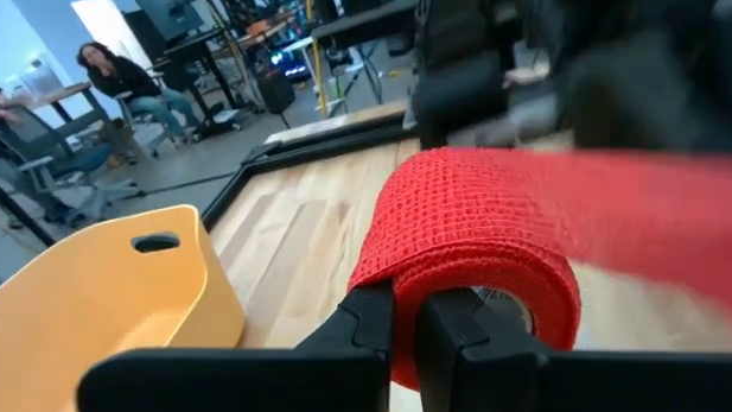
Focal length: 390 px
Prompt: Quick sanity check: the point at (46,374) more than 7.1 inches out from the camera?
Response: yes

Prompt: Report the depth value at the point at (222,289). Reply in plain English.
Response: Close to 12.9 inches.

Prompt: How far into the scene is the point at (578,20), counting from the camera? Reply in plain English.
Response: Its depth is about 7.1 inches.

